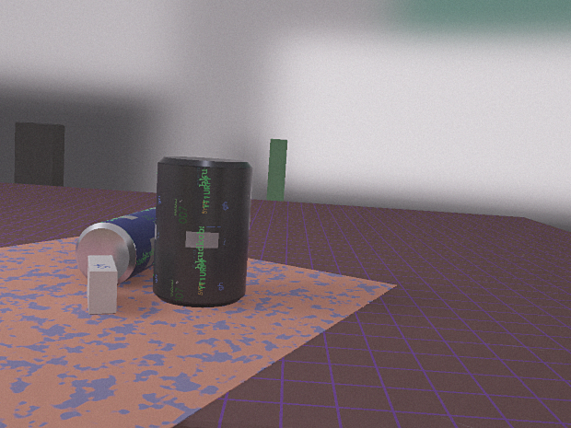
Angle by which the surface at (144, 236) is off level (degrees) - 59°
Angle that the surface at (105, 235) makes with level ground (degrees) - 90°
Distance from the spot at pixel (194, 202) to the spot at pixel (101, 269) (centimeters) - 8.0 centimeters
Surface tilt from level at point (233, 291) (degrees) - 90°
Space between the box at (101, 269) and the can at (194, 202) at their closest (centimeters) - 3.0 centimeters
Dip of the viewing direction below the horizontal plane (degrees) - 7°
